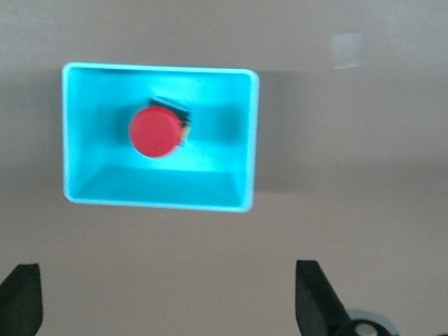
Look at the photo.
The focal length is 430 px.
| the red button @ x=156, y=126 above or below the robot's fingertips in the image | above |
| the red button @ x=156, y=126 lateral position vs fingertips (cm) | 2 to the left |
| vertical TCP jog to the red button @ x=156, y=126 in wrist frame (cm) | 4 up |
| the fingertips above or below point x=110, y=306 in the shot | above |
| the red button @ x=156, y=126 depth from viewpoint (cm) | 31 |
